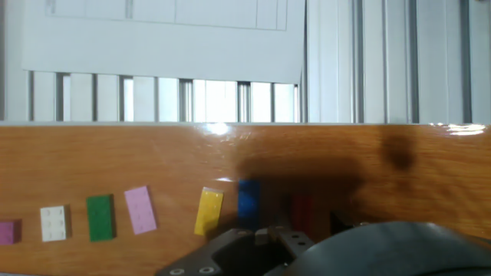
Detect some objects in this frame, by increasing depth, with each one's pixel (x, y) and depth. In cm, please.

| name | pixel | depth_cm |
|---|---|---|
| magenta toy brick | [7, 228] | 24.5 |
| white toy brick | [54, 220] | 24.9 |
| green toy brick | [100, 216] | 25.2 |
| magenta toy brick | [143, 219] | 25.3 |
| yellow toy brick | [211, 200] | 25.6 |
| blue toy brick | [248, 210] | 26.1 |
| red toy brick | [301, 205] | 26.9 |
| white paper sheet | [222, 40] | 27.1 |

